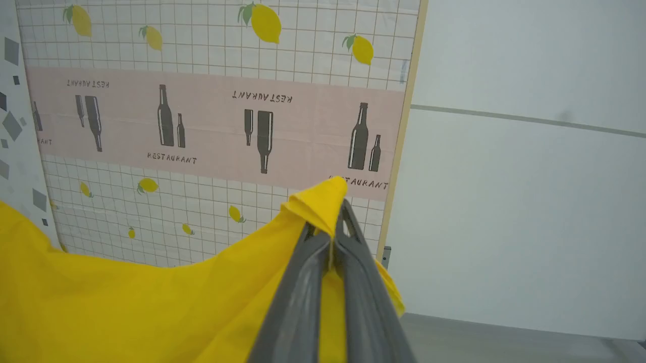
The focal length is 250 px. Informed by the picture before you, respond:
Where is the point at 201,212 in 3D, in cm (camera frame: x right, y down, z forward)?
(-39.1, 10.5, 80.2)

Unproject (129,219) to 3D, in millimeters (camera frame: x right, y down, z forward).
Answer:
(-677, 141, 856)

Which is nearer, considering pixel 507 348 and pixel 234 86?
pixel 234 86

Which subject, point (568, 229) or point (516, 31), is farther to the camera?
point (568, 229)

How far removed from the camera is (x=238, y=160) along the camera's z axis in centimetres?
73.6

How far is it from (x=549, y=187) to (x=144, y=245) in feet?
4.568

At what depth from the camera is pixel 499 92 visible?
28.78 inches

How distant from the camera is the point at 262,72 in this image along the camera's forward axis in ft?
2.162

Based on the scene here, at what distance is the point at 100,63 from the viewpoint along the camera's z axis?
714 millimetres

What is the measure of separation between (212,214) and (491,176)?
0.914 m

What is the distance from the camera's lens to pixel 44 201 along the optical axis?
895mm

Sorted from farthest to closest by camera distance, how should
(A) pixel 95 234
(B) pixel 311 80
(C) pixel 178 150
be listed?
(A) pixel 95 234
(C) pixel 178 150
(B) pixel 311 80

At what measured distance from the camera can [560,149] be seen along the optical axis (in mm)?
744

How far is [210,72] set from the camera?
679 millimetres

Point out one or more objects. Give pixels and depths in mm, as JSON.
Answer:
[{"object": "plain white wall", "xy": [530, 201], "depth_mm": 798}]

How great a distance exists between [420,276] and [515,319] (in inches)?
15.97

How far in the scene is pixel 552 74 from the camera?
2.286 feet

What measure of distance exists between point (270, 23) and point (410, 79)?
0.378 m
